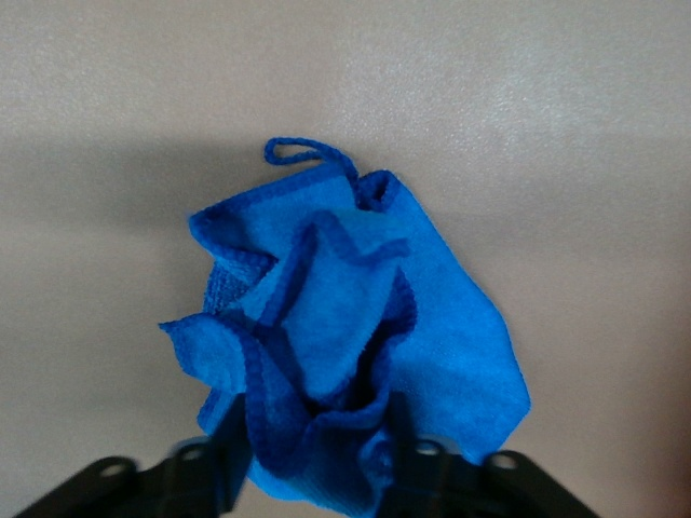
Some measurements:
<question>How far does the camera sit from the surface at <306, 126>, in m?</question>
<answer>about 0.152 m</answer>
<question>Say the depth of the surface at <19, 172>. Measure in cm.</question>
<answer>about 15.6 cm</answer>
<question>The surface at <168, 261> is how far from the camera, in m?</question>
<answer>about 0.165 m</answer>
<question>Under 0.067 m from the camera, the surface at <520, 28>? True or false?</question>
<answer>false</answer>
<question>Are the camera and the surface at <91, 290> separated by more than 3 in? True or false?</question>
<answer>true</answer>
